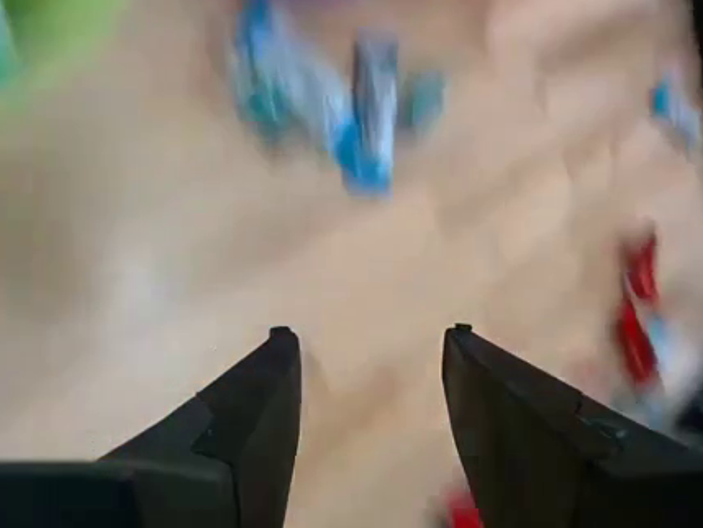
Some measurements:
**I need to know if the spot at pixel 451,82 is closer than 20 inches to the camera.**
yes

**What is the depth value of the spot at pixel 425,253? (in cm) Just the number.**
37.9

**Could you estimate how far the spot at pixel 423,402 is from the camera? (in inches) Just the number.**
15.1

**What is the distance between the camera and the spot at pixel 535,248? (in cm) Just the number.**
44.8

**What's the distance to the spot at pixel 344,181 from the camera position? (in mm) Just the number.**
336

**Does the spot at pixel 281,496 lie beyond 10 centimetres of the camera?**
no

